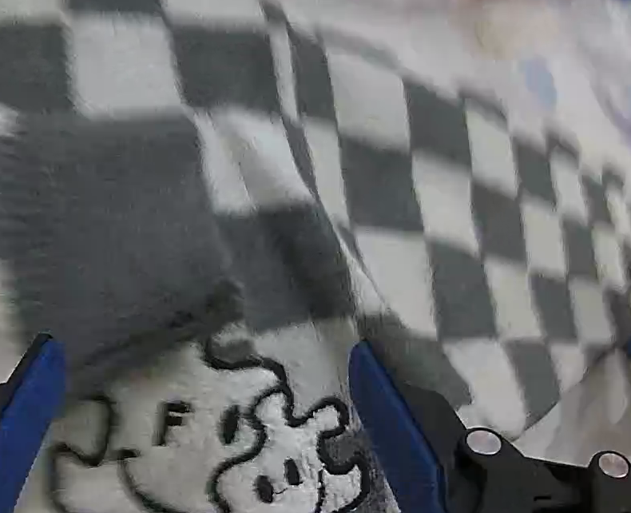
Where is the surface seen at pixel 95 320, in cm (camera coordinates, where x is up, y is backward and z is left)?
(-2.1, -14.3, 6.9)

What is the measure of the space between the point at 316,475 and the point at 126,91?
0.535 ft

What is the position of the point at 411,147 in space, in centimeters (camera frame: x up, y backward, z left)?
(5.4, -24.3, -5.0)

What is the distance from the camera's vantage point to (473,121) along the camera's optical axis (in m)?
0.280

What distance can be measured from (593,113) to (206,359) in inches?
16.48

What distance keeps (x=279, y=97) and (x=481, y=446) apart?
0.564 ft

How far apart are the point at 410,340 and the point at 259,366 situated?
6.9cm

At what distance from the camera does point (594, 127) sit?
38.5 centimetres

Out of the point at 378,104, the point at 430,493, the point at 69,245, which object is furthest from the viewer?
the point at 378,104

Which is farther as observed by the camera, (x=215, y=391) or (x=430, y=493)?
(x=215, y=391)

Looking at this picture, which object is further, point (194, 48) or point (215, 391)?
point (194, 48)

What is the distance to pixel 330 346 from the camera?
183mm

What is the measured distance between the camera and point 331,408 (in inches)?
6.99

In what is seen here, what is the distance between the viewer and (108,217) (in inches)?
6.08

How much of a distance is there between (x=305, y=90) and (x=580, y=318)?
222 mm

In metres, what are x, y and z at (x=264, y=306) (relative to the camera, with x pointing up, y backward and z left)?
(-0.018, -0.175, 0.018)

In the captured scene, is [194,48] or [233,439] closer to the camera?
[233,439]

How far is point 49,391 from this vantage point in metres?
0.097

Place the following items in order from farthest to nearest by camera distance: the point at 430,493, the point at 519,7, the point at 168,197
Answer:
the point at 519,7 → the point at 168,197 → the point at 430,493

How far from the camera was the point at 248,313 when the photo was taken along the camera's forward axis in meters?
0.171

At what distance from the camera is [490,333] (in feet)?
0.763

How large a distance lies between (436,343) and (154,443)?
4.99 inches

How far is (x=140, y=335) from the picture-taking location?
0.492 feet
